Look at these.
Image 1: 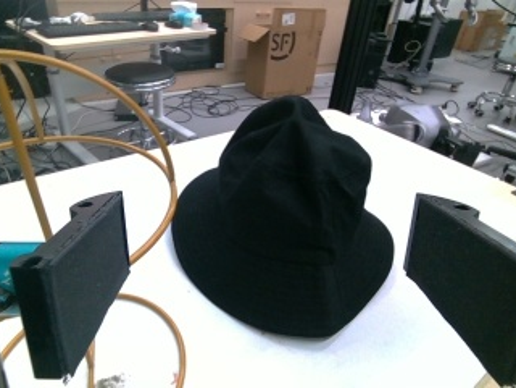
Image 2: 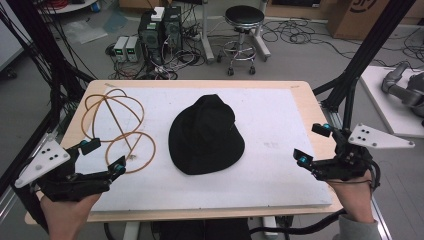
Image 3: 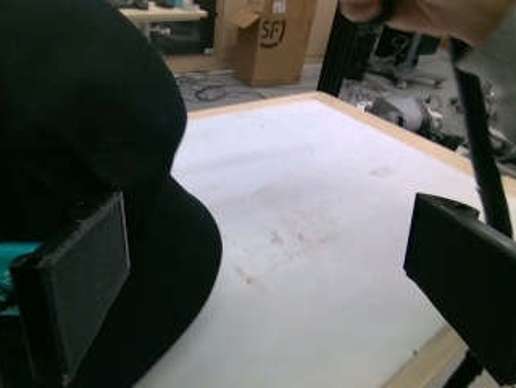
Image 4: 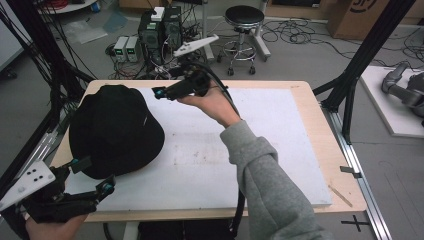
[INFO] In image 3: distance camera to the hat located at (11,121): 13.5 cm
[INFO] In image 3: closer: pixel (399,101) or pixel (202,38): pixel (399,101)
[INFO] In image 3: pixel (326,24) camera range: 323.2 cm
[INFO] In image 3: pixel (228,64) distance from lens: 305.9 cm
